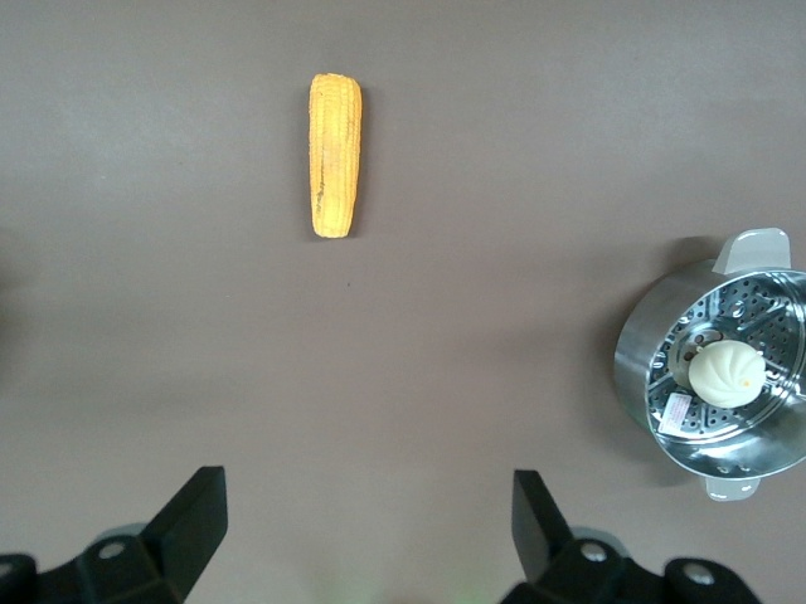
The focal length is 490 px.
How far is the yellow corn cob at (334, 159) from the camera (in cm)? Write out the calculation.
True size ~ 15.1 cm
Edges: (334, 74), (334, 237)
Size in pixels = 237 - 74 = 163 px
Depth = focal length * true size / size in pixels = 490 * 15.1 / 163 = 45.4 cm
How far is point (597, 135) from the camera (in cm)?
51.2
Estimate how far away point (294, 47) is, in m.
0.478
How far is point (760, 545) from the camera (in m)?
0.661
